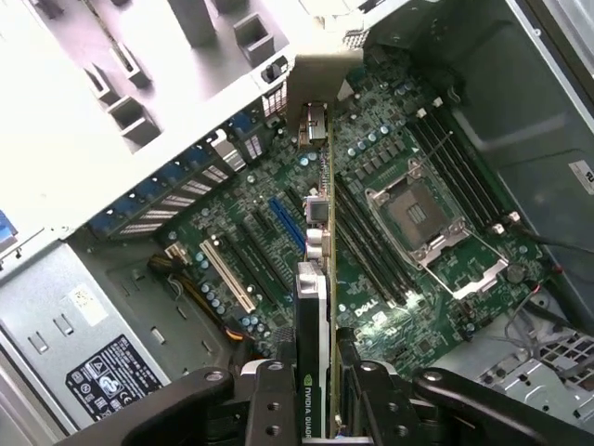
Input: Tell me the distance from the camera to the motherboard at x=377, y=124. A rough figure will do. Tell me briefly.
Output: Close to 38 centimetres.
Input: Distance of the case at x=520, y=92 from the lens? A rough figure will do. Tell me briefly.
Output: Roughly 29 centimetres from the viewpoint.
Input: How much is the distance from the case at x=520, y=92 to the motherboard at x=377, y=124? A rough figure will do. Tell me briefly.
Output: 13 centimetres or so.
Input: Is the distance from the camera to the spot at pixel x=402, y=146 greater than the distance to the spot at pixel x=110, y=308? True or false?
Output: True
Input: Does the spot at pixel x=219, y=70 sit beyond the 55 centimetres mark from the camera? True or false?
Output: False
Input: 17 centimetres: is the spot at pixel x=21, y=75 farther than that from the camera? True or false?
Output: True
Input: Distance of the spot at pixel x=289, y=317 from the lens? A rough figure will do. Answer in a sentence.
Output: That's 39 centimetres.
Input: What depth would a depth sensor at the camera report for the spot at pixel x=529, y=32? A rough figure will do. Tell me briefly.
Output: Looks like 24 centimetres.
